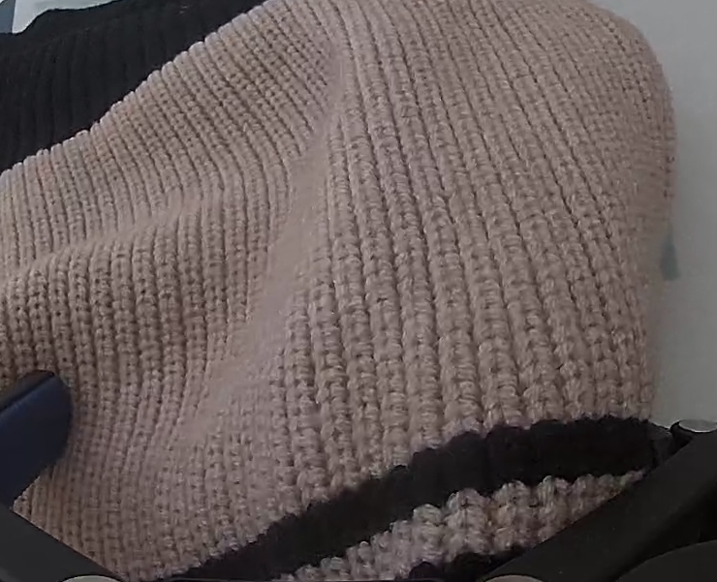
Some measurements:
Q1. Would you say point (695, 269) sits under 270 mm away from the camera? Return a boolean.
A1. true

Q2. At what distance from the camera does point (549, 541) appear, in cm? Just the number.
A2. 6.8

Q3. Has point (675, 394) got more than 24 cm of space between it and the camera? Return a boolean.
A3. false

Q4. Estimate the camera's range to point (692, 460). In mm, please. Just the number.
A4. 81

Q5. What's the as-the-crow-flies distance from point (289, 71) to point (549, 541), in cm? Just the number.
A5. 11.4

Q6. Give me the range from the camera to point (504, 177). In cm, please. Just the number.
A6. 10.6

